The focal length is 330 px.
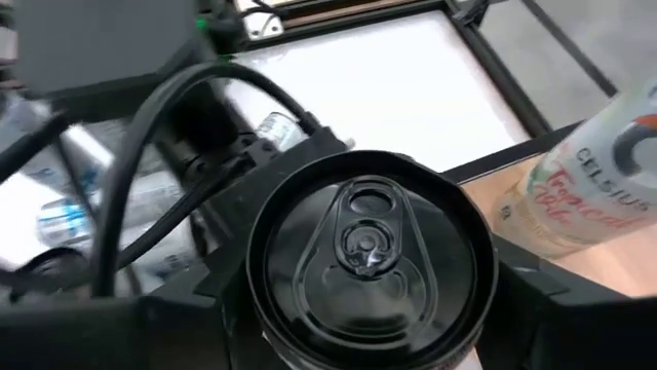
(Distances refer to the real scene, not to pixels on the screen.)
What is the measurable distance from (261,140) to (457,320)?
134 mm

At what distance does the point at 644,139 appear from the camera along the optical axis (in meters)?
0.128

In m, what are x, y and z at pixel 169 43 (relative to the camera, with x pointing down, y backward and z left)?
(-0.047, -0.111, 0.053)

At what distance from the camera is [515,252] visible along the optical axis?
7.9cm

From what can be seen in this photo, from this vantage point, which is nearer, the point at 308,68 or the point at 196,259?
the point at 196,259

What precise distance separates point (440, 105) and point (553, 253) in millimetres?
307

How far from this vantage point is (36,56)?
0.113 meters

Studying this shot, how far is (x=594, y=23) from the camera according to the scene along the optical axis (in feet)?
5.592

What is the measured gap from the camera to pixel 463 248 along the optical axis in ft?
0.261

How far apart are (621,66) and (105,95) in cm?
214.2

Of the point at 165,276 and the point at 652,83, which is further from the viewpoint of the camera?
the point at 165,276

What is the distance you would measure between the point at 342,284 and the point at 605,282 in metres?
0.244

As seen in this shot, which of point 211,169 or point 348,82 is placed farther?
point 348,82

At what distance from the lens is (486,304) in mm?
71

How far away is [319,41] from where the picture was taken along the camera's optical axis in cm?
53.8

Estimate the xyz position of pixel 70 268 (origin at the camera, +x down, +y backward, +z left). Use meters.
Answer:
(0.057, -0.219, 0.171)

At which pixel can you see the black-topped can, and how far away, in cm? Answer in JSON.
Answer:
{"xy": [371, 261], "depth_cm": 7.5}

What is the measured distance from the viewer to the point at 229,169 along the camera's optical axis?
0.523 ft
